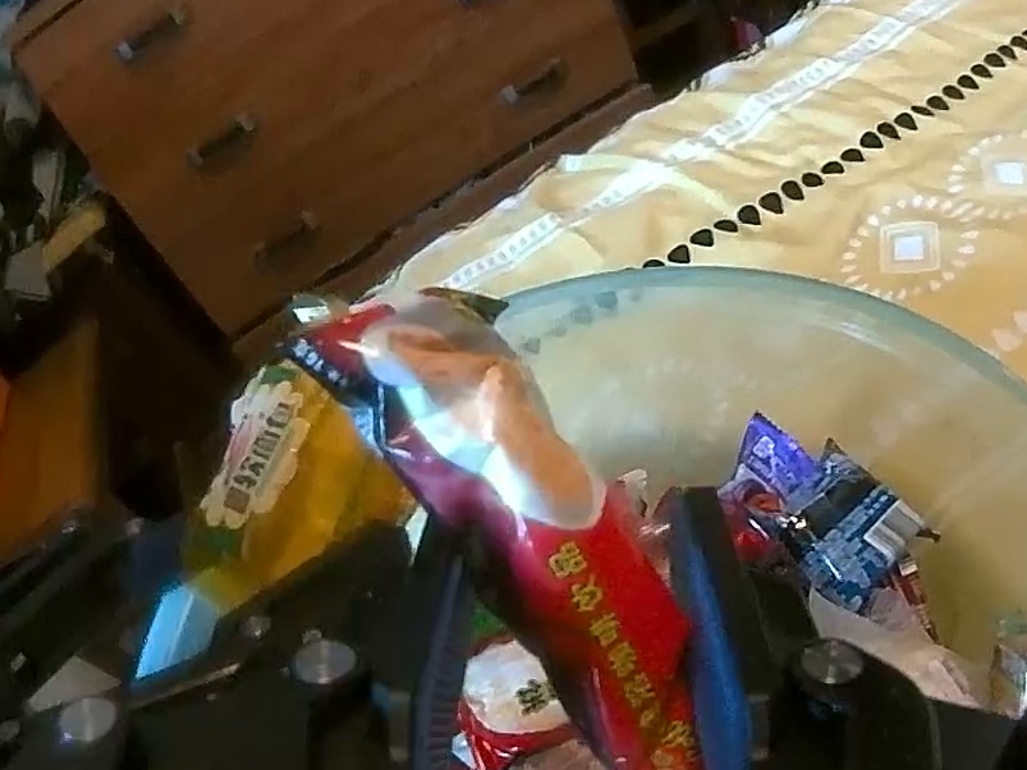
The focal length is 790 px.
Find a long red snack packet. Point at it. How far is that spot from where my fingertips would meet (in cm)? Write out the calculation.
Where the fingertips would meet: pixel (567, 540), depth ≈ 12.9 cm
Long red snack packet: pixel (443, 398), depth ≈ 10.0 cm
Forward = object depth − fingertip depth = 10.0 − 12.9 = -2.9 cm
Right of the fingertips ≈ -1.6 cm
Down from the fingertips ≈ -2.7 cm
Distance = √(forward² + right² + down²) = √((-2.9)² + (-1.6)² + (-2.7)²) = 4.3 cm
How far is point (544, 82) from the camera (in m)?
1.154
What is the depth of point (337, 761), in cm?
6.4
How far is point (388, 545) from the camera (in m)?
0.174
